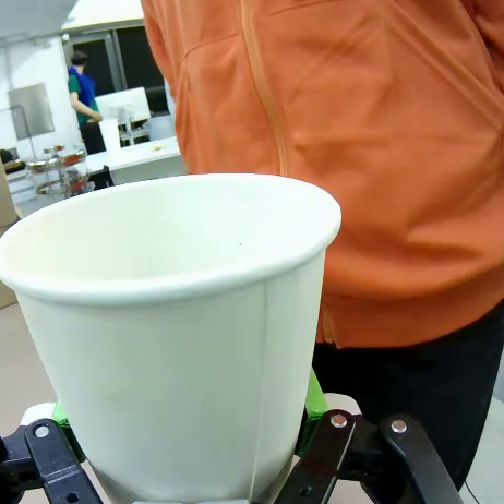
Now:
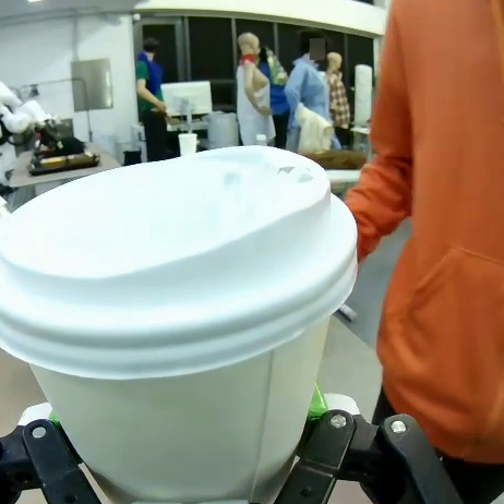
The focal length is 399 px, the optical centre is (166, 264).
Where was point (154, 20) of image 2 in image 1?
[83, 38]
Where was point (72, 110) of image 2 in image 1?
[15, 139]
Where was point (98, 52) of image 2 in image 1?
[33, 78]
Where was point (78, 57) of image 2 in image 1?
[13, 85]
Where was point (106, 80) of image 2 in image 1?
[44, 104]
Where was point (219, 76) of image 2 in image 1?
[155, 84]
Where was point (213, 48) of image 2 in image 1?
[145, 57]
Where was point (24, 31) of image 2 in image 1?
out of view
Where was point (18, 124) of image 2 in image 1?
out of view
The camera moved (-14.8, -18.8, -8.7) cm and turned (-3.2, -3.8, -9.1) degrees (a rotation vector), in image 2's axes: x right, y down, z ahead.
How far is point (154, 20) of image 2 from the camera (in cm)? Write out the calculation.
Match in image 1: (83, 38)
Lens distortion: too large to triangulate
Depth ≈ 543.2 cm
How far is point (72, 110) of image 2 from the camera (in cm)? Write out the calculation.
Match in image 1: (15, 139)
Lens distortion: too large to triangulate
Depth ≈ 575.5 cm
